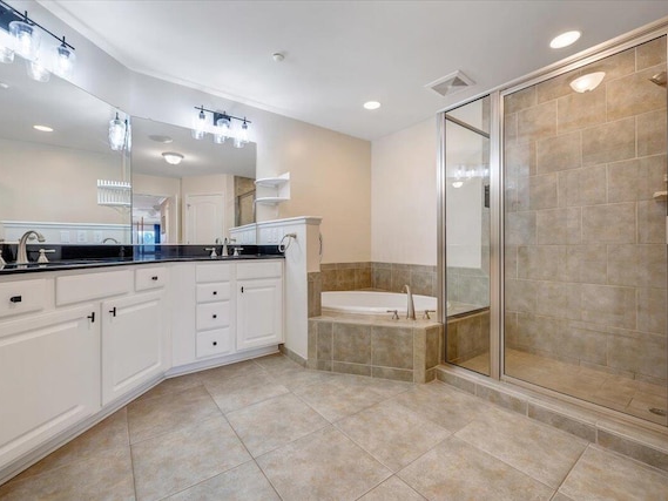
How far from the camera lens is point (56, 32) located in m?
1.91

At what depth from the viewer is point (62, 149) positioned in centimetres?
202

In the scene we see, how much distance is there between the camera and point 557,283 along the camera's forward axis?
2.51m

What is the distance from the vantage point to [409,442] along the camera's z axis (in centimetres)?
152

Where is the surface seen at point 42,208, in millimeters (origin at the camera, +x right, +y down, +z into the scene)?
(-1876, -272, 1909)

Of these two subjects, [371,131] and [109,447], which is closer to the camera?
[109,447]

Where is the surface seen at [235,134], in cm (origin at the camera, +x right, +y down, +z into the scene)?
(-100, -118, 302)

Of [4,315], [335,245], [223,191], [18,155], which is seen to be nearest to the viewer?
[4,315]

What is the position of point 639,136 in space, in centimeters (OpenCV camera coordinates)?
(213, -79, 209)

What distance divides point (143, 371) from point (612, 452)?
2652mm

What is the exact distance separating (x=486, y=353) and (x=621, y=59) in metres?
2.13

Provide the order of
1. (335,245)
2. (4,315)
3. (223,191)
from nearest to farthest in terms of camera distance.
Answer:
(4,315)
(223,191)
(335,245)

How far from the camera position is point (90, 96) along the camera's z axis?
7.06 feet

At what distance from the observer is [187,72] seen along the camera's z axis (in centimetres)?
249

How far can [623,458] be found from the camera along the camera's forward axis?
1413 mm

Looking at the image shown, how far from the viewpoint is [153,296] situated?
2.04 metres

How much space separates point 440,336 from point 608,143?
74.9 inches

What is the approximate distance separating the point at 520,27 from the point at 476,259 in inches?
62.8

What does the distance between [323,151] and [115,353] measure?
2.82 metres

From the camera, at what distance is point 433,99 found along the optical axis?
2877mm

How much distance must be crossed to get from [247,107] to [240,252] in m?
1.50

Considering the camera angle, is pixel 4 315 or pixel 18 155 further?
pixel 18 155
